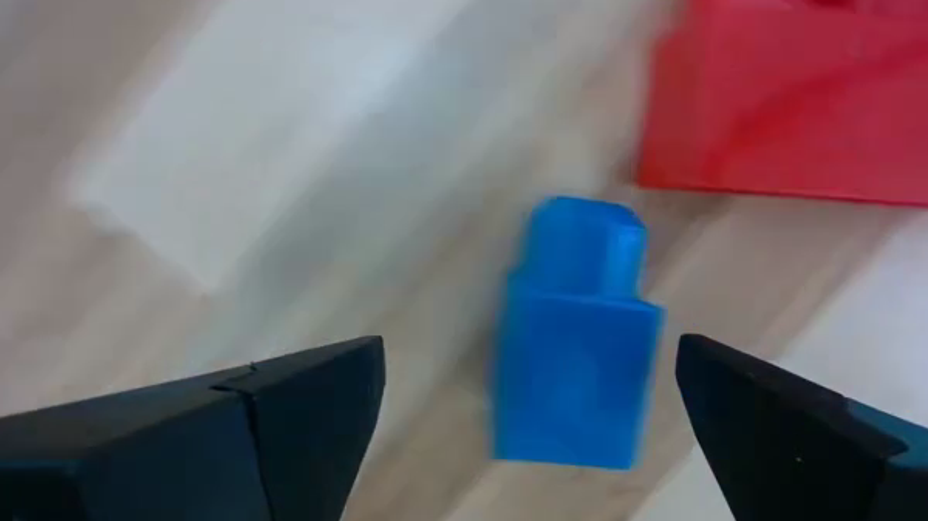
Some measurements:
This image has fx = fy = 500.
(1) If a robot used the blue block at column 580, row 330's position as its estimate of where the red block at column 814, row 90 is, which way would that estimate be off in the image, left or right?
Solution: left
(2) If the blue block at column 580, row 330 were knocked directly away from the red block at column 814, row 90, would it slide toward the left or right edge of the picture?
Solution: left
